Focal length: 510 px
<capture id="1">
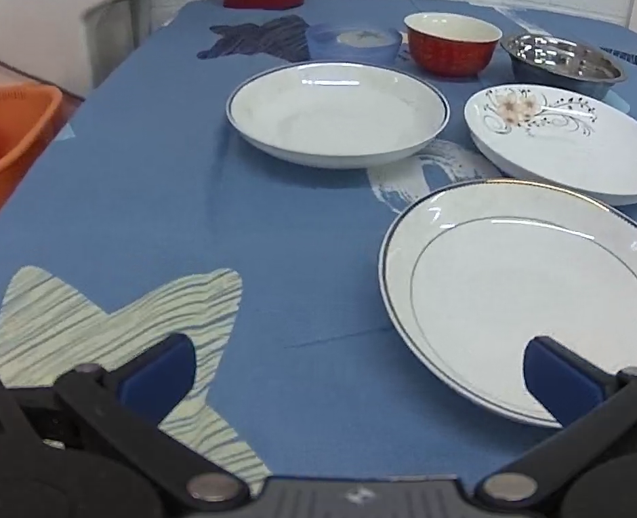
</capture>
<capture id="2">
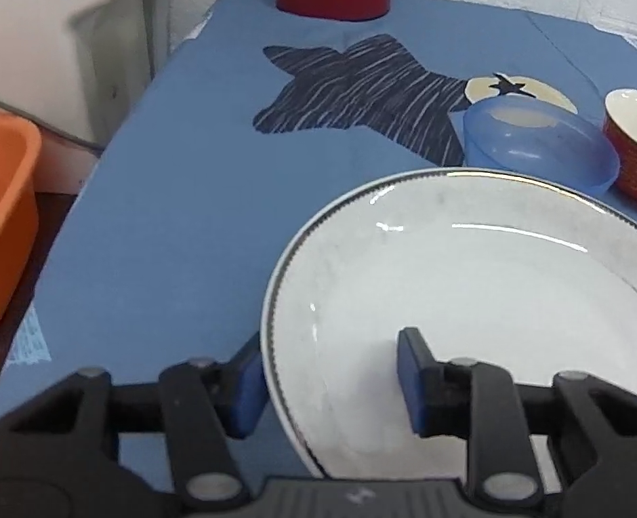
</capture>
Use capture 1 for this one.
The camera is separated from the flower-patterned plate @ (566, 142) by 39cm.
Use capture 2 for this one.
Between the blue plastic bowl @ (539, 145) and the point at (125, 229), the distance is 27cm.
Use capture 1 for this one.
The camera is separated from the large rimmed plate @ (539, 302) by 25cm.
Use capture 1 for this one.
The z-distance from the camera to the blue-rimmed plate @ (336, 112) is 42cm.
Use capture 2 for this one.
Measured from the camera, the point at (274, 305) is 15cm away.
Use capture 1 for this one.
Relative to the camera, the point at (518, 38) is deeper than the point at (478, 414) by 28cm.
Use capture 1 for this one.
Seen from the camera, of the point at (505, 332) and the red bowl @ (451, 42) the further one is the red bowl @ (451, 42).
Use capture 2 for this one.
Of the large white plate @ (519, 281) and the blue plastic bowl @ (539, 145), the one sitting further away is the blue plastic bowl.
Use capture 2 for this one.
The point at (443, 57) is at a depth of 45cm.
